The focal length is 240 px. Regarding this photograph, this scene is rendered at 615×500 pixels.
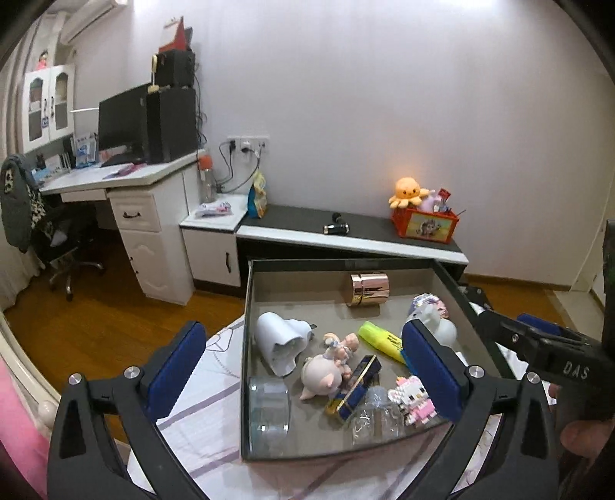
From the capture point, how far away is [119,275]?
129.1 cm

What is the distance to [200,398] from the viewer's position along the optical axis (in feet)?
0.624

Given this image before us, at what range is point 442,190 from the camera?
3.814 ft

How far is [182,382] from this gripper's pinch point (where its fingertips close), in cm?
7.4

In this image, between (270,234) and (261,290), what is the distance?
2.532 ft

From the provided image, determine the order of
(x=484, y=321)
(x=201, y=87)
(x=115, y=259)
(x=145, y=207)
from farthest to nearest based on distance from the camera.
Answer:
(x=115, y=259) → (x=201, y=87) → (x=145, y=207) → (x=484, y=321)

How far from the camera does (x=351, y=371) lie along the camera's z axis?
230 millimetres

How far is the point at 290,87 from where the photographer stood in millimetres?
991

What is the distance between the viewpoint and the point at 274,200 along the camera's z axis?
4.417 feet

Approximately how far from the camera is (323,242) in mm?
1041

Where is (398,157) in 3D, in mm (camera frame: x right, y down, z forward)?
(521, -513, 1131)

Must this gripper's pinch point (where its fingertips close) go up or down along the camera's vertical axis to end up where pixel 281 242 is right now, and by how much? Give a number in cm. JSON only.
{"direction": "up", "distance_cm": 8.2}

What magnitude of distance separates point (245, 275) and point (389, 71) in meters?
1.308

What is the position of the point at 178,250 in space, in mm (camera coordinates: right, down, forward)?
(-618, -10, 1071)

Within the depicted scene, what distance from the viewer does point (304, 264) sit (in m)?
0.308

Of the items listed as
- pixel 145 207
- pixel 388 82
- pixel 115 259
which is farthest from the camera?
pixel 115 259

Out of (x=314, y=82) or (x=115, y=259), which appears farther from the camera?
(x=115, y=259)

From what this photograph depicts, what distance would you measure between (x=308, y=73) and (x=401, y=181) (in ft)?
2.379

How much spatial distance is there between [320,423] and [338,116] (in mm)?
1232

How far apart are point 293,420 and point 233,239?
95.8cm

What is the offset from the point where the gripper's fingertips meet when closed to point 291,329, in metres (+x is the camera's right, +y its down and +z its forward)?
(-0.010, 0.038, 0.086)

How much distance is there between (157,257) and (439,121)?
1614mm

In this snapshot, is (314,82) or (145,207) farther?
(314,82)

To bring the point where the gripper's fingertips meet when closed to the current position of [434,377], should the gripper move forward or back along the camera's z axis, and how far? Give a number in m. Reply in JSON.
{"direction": "back", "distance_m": 0.057}

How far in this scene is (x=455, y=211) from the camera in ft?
4.069

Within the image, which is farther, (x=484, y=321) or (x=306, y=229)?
(x=306, y=229)

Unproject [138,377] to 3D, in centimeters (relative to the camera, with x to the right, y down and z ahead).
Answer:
(-5.8, 4.4, 6.0)
